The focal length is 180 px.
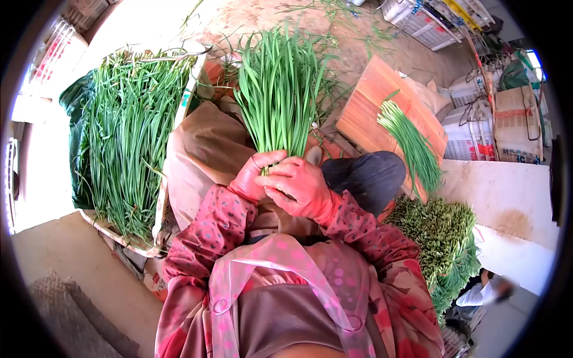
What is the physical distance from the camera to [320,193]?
29.3cm

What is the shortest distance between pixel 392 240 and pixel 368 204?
156 millimetres

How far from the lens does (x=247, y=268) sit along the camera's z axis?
204 millimetres

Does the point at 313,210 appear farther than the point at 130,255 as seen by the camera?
No

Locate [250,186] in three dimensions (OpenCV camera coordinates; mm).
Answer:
(-61, 11, 322)

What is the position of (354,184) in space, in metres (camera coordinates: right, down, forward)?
(0.186, 0.012, 0.464)

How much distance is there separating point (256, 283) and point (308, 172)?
18.4cm

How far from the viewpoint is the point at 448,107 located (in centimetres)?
92.5

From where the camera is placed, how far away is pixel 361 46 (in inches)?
31.67

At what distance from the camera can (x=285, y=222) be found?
1.182ft

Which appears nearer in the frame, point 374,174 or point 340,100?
point 374,174

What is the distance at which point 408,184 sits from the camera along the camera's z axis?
0.61 metres

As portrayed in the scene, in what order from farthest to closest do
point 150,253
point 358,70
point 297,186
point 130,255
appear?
point 358,70, point 130,255, point 150,253, point 297,186

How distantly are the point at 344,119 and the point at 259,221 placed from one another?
0.41 meters

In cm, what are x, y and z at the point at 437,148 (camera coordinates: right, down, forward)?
(70.4, -14.9, 61.5)

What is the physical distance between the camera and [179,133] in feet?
1.17

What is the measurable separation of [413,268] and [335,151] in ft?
2.21

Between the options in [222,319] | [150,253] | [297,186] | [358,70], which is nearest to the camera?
[222,319]

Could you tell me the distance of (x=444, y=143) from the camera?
2.063 ft

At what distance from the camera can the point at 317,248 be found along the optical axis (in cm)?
27.4

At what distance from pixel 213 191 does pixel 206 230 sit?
7.5 cm

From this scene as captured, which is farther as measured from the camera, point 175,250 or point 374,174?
point 374,174

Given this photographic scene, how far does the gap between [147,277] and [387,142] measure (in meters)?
1.16
